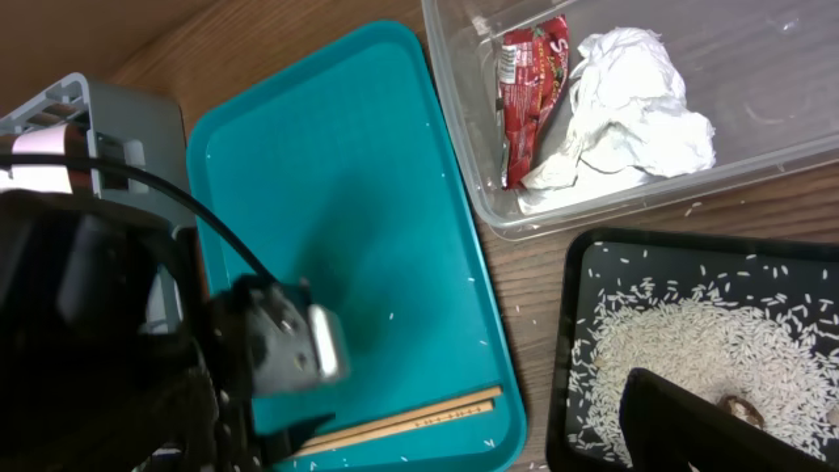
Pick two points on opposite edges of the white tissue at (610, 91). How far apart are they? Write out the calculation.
Real size ≈ 9.6 cm
Endpoints: (605, 35), (619, 170)
Size in the image = √((619 − 605)² + (170 − 35)²) = 136 px
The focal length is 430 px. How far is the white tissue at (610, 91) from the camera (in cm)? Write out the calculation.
Depth = focal length × real size ÷ size in the image = 430 × 9.6 ÷ 136 = 30.4 cm
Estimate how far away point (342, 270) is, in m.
0.415
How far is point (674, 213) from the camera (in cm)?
30.7
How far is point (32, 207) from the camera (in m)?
0.173
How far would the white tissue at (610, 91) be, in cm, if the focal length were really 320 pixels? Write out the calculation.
Depth = focal length × real size ÷ size in the image = 320 × 9.6 ÷ 136 = 22.6 cm
